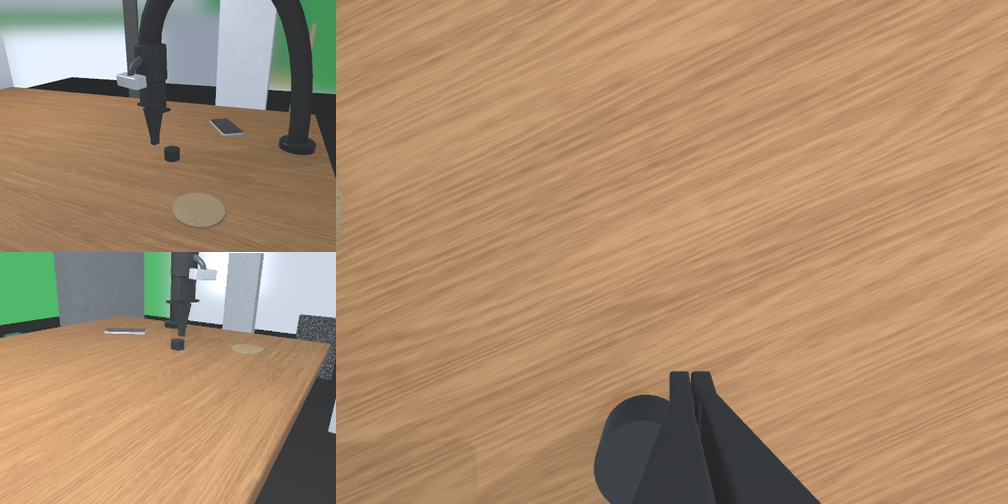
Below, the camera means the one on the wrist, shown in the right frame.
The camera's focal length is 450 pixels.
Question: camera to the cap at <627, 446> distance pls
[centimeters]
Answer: 17.7 cm

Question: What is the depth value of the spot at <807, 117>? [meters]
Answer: 0.192 m

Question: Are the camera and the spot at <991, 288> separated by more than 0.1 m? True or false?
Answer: true

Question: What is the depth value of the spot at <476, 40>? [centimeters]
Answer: 18.7 cm

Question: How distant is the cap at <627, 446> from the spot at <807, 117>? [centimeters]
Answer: 15.6 cm

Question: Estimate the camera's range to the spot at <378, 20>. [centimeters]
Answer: 18.6 cm

